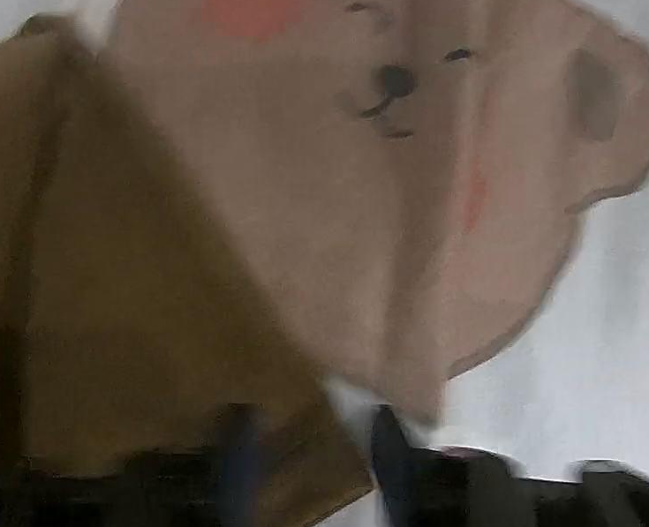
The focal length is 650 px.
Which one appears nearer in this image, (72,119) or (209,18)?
(72,119)

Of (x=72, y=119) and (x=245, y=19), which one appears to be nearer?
(x=72, y=119)

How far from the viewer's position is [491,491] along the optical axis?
3.29 inches

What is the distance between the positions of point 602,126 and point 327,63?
0.297 feet

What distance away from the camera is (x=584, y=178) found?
0.612 ft

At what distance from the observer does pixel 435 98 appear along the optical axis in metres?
0.19

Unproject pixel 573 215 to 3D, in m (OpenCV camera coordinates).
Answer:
(0.073, -0.014, 0.183)

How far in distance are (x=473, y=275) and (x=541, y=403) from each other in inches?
1.56

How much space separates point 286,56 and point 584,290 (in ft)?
0.38

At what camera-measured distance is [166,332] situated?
0.15 m

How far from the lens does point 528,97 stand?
0.19 meters

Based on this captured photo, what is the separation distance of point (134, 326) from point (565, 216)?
0.12 m

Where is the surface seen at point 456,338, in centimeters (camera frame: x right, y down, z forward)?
(3.5, 2.0, 16.9)

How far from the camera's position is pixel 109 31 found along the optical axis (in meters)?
0.20

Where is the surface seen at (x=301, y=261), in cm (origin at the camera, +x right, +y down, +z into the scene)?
(-0.6, 0.0, 17.4)

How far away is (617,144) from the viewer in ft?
0.63

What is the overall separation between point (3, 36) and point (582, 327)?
0.713ft

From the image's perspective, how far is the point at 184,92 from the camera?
0.635ft

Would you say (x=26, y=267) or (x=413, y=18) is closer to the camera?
(x=26, y=267)

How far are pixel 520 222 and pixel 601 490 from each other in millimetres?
110

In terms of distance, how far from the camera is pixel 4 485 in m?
0.08
